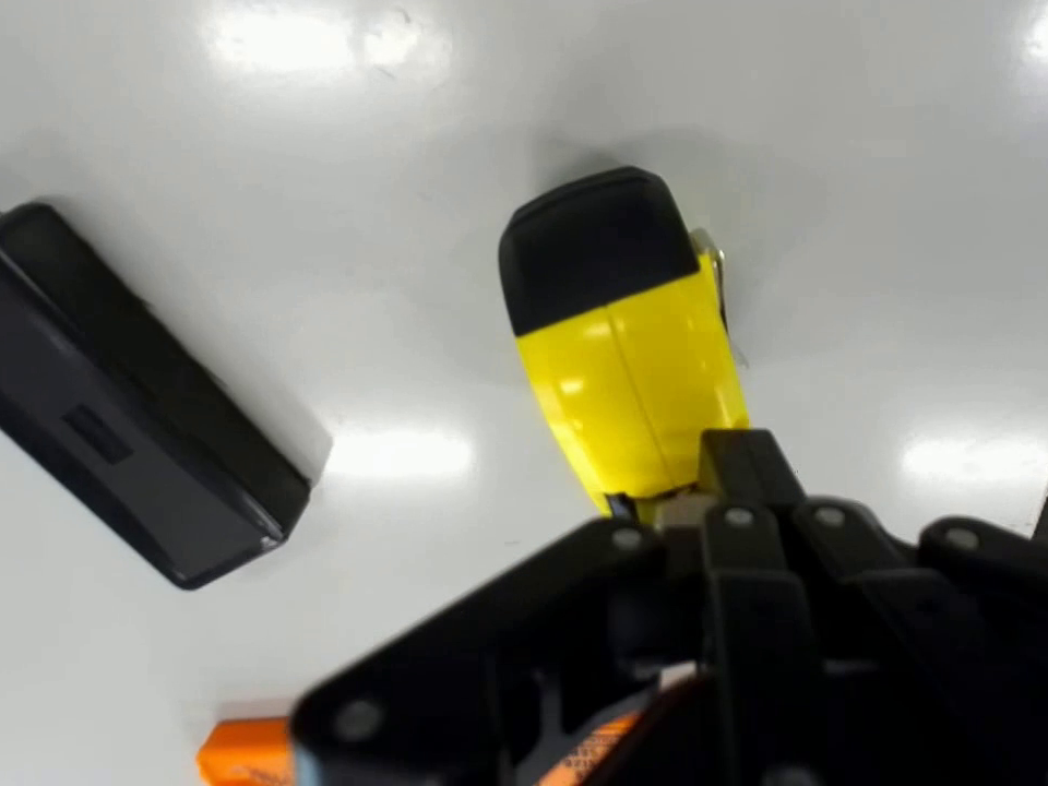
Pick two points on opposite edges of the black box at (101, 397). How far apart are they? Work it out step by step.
Actual size ≈ 5.4 cm
Edges: (40, 465), (166, 327)
Size in the image = sqrt((166 - 40)^2 + (465 - 327)^2) = 187 px
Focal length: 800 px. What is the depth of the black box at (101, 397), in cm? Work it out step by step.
Depth = focal length * actual size / size in the image = 800 * 5.4 / 187 = 23.1 cm
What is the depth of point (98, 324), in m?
0.23
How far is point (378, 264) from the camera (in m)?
0.24
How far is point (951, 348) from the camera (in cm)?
25.3
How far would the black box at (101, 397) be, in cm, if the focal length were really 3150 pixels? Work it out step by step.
Depth = focal length * actual size / size in the image = 3150 * 5.4 / 187 = 91.0 cm
